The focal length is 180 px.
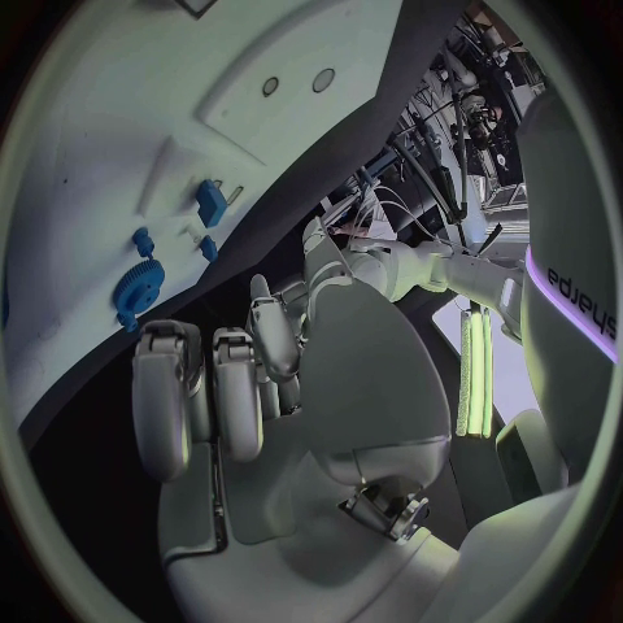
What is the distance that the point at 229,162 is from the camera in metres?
0.12

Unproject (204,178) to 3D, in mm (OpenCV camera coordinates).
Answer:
(-79, -83, 108)

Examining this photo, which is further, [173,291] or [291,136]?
[173,291]

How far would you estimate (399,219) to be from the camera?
1.21m

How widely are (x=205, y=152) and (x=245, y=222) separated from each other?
0.19m

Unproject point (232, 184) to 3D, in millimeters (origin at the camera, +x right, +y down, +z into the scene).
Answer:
(-72, -99, 145)

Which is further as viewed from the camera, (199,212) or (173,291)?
(173,291)

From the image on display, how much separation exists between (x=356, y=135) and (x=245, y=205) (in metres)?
0.23

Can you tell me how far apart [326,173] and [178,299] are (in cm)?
38.1

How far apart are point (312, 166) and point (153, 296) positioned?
10.96 inches

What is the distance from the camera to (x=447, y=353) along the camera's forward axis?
159.6 centimetres

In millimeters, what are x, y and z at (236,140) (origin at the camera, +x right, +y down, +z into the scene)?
(-52, -101, 101)

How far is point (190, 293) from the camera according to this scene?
33.7 centimetres

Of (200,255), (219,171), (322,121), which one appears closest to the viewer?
(219,171)

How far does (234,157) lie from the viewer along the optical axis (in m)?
0.12

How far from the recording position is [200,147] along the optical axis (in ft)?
0.27

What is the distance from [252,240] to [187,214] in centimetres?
28.2

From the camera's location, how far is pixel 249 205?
0.22m

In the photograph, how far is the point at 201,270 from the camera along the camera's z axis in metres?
0.28

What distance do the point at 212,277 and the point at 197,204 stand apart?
28.3cm

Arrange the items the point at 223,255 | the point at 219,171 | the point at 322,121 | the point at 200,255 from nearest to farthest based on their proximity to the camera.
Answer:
the point at 219,171, the point at 322,121, the point at 200,255, the point at 223,255

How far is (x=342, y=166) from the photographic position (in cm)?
36.9
